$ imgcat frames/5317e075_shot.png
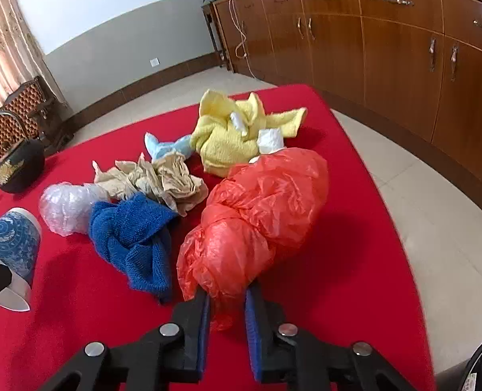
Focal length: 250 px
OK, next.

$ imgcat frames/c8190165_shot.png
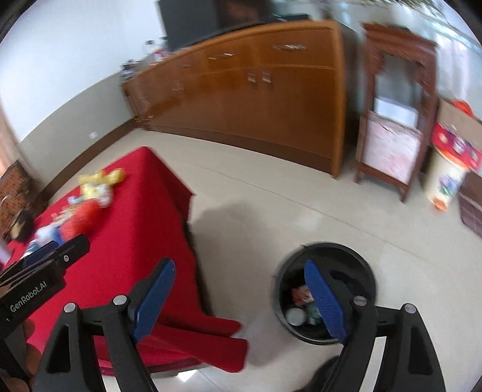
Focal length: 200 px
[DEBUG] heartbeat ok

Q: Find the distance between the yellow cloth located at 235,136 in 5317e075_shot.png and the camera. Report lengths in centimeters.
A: 20.9
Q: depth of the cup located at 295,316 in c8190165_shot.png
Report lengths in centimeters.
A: 43.2
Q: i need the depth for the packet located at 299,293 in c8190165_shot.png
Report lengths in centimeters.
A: 46.8
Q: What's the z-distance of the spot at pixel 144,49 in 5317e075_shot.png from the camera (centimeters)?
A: 205.6
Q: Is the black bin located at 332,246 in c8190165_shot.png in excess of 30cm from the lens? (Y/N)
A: Y
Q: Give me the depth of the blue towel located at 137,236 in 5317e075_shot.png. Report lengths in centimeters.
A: 16.1
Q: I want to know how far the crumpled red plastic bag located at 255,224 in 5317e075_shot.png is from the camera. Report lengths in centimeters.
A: 10.6
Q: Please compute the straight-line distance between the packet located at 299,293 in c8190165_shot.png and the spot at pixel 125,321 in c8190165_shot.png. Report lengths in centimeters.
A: 50.9
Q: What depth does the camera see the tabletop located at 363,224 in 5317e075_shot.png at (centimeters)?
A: 16.3
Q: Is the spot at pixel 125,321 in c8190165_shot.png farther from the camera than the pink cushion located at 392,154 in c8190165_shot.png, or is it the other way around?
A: pink cushion located at 392,154 in c8190165_shot.png
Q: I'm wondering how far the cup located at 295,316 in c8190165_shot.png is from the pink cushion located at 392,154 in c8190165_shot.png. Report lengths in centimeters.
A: 75.9
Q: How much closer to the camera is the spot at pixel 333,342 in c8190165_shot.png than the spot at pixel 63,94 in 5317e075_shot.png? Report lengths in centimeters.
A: 164.7
